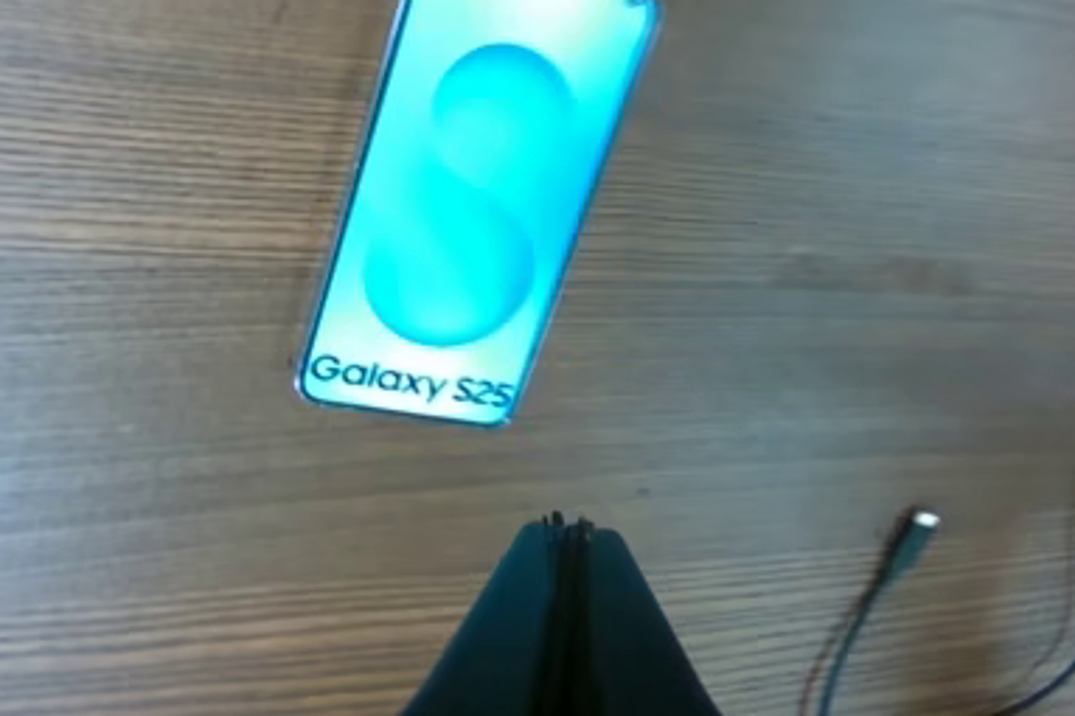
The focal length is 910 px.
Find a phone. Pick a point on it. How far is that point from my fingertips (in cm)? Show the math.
Where the fingertips would meet: at (570, 570), depth ≈ 9.5 cm
Phone: at (526, 29), depth ≈ 24.9 cm
Ahead = object depth - fingertip depth = 24.9 - 9.5 = 15.4 cm
Right of the fingertips ≈ -1.4 cm
Down from the fingertips ≈ -9.3 cm
Total distance = sqrt(ahead^2 + right^2 + down^2) = sqrt(15.4^2 + (-1.4)^2 + (-9.3)^2) = 18.0 cm
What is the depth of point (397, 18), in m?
0.24
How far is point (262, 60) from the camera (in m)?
0.24
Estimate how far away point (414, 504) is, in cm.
30.9
